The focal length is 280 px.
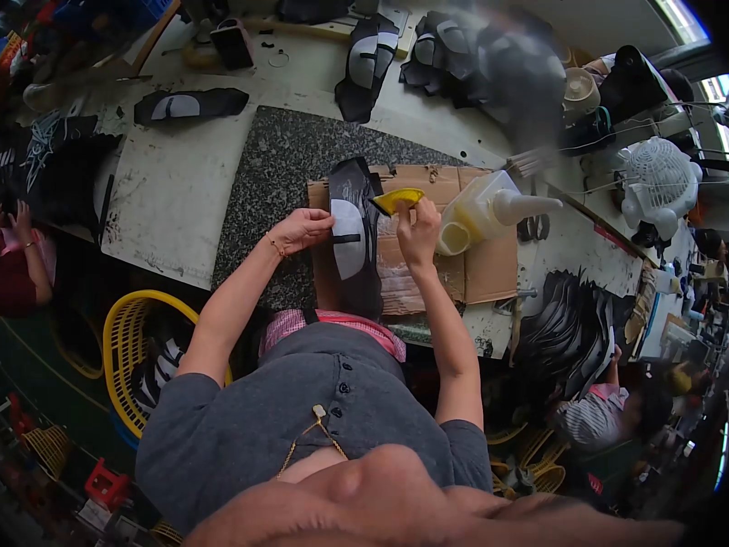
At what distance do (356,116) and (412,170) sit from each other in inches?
6.34

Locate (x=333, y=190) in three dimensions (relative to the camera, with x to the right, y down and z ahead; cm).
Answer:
(-5.6, -15.4, 50.5)

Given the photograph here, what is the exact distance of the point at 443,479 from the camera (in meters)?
0.20

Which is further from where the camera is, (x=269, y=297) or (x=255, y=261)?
(x=269, y=297)

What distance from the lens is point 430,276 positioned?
1.458 feet

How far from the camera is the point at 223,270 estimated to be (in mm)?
528

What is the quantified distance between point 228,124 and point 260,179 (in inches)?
5.83

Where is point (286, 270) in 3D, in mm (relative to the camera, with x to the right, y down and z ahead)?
(-160, -6, 556)

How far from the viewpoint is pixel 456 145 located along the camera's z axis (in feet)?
1.89

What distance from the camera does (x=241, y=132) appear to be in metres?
0.49

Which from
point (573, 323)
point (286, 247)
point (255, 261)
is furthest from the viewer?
point (573, 323)

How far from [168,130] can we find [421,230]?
1.864 ft

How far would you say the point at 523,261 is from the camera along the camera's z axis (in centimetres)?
63.3

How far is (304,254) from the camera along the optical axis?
55.6cm

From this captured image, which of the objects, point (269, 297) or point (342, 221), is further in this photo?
point (269, 297)

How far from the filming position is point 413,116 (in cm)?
55.4

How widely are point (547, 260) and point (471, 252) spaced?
0.28 m

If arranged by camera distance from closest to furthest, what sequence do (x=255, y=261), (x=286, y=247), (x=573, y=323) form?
(x=255, y=261) < (x=286, y=247) < (x=573, y=323)

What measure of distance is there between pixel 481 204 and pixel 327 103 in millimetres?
374

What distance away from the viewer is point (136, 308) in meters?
0.57

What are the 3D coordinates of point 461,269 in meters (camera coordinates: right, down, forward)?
(0.219, -0.008, 0.605)

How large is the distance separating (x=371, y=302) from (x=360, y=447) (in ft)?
1.23

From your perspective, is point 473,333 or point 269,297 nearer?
point 269,297
